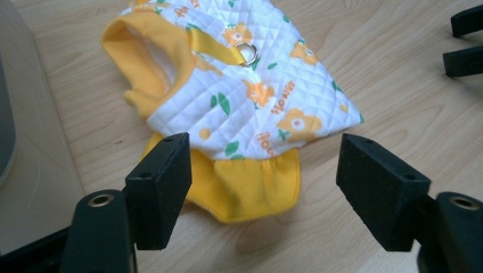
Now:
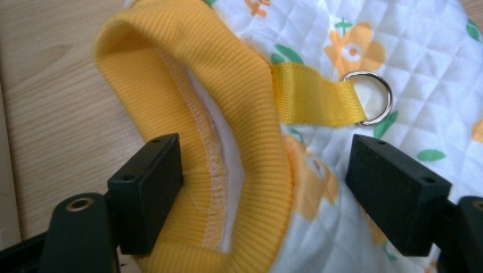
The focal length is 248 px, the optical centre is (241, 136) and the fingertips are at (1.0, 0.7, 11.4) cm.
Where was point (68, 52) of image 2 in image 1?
[80, 55]
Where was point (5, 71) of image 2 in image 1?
[44, 66]
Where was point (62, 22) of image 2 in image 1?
[75, 42]
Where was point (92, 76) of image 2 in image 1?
[96, 65]
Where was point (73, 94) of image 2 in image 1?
[85, 74]
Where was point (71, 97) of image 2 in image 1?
[84, 75]
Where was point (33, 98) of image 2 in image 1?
[62, 77]
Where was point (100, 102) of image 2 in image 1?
[102, 76]
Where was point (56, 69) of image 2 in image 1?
[74, 64]
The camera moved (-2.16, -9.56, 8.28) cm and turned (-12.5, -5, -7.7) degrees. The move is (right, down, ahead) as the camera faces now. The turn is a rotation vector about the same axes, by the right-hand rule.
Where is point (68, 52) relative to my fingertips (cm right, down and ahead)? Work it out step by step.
Same point in image 1: (80, 55)
Lens distortion: small
Without the rotation = (80, 55) rotated by (12.5, 5, 7.7) degrees = (110, -26)
Parallax in y = -26 − 52 = -78 px
Pixels from centre = -26 − 136 = -162 px
Depth = (focal length × move down − pixels from centre × move ahead) / parallax = (248 × (-9.56) − (-162) × 8.28) / (-78) = (-2370.88 − (-1341.36)) / (-78) = -1029.52 / (-78) = 13.2 cm
Right of the camera = (x − centre x) × depth / focal length = (68 − 241) × 13.2 / 248 = -9.2 cm
Down from the camera = (y − centre y) × depth / focal length = (52 − 136) × 13.2 / 248 = -4.5 cm
From the fingertips = (right, down, depth) − fingertips = (-9.2, -4.5, 13.2) − (1.0, 0.7, 11.4) = (-10.2, -5.2, 1.8) cm
Between the fingers? no
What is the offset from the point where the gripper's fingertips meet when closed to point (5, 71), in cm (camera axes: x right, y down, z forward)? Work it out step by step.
Same point in image 1: (44, 66)
Lens distortion: small
Without the rotation = (44, 66) rotated by (12.5, 5, 7.7) degrees = (75, -17)
Parallax in y = -17 − 71 = -88 px
Pixels from centre = -17 − 136 = -153 px
Depth = (focal length × move down − pixels from centre × move ahead) / parallax = (248 × (-9.56) − (-153) × 8.28) / (-88) = (-2370.88 − (-1266.84)) / (-88) = -1104.04 / (-88) = 12.5 cm
Right of the camera = (x − centre x) × depth / focal length = (5 − 241) × 12.5 / 248 = -11.9 cm
Down from the camera = (y − centre y) × depth / focal length = (71 − 136) × 12.5 / 248 = -3.3 cm
From the fingertips = (right, down, depth) − fingertips = (-11.9, -3.3, 12.5) − (1.0, 0.7, 11.4) = (-12.9, -4.0, 1.1) cm
Between the fingers? no
